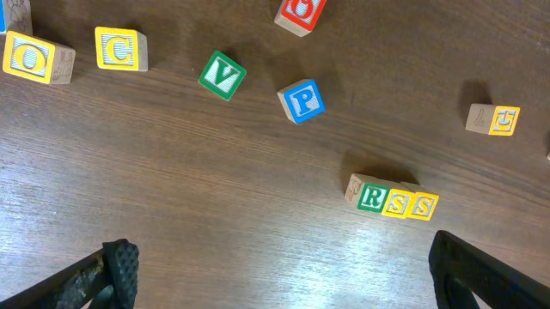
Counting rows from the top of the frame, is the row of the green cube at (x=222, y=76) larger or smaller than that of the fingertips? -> Smaller
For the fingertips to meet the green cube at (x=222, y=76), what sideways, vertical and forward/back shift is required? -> Left 1.7 inches; up 1.2 inches; forward 6.4 inches
